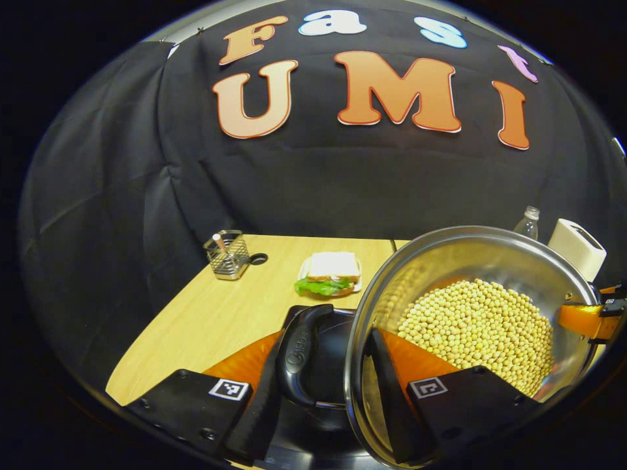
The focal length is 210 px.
The z-distance from the camera to the sandwich at pixel (331, 273) is 42 cm.
A straight line from the spot at (283, 297) to the sandwich at pixel (331, 273) would be 12 cm long.
When the spot at (283, 297) and the spot at (179, 167) are compared by camera distance, the farther is the spot at (179, 167).
The spot at (261, 286) and the spot at (472, 209) sit about 68 cm from each other.
The direct distance between the spot at (413, 384) and the spot at (179, 167) works out to 84 cm.
